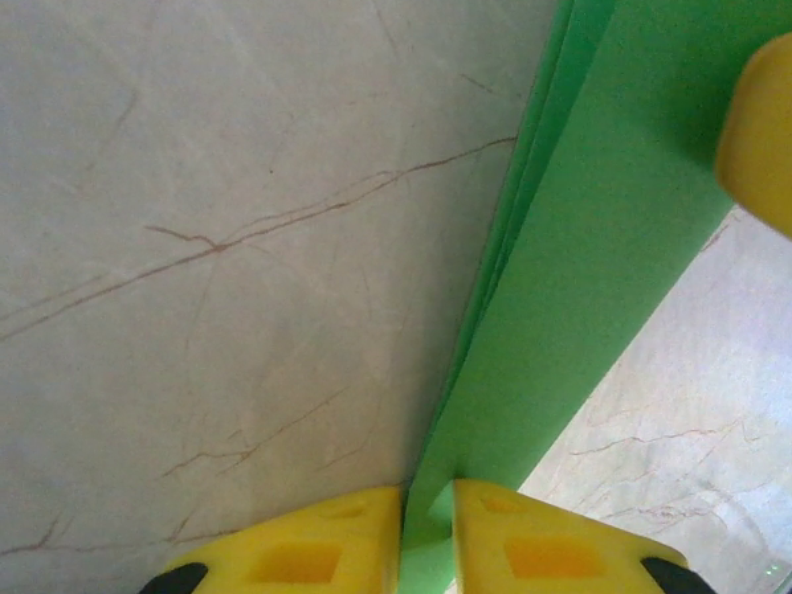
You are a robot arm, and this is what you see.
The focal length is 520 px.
| fingertips → the green sheet at (628, 201) | 6 cm |
